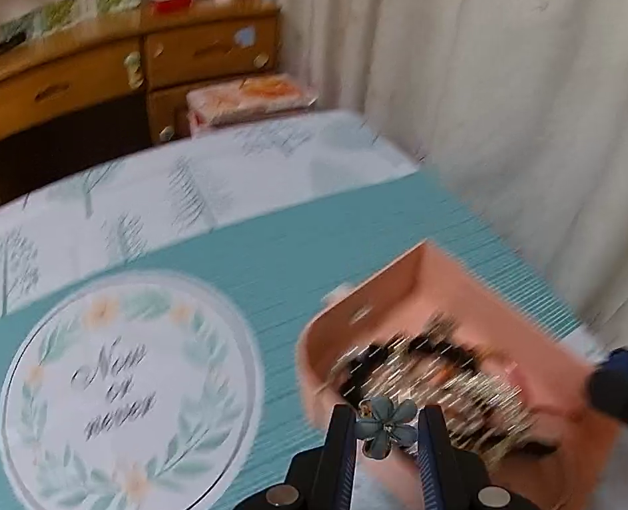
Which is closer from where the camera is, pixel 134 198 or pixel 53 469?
pixel 53 469

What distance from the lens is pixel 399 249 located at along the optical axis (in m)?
0.335

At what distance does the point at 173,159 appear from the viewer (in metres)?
0.437

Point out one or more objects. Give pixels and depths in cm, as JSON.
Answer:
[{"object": "small blue flower brooch", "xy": [384, 427], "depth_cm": 12.2}, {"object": "pink tray", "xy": [421, 277], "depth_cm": 28.4}]

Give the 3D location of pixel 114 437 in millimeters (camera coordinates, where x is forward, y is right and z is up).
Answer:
(211, -126, -103)

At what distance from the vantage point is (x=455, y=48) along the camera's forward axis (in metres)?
0.409

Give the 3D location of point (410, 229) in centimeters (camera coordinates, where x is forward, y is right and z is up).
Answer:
(35.5, 8.5, 2.4)

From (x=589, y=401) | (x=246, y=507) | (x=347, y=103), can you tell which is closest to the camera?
(x=246, y=507)

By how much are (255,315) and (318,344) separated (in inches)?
2.92

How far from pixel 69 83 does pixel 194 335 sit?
89.2cm

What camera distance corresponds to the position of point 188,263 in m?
0.318

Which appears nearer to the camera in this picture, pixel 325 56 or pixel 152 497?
pixel 152 497

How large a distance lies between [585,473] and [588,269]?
23.3 centimetres

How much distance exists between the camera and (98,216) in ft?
1.202

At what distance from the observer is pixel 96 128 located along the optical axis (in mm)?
914

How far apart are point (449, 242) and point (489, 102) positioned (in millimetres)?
192

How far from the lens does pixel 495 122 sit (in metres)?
0.421

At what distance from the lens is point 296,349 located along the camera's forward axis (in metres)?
0.261
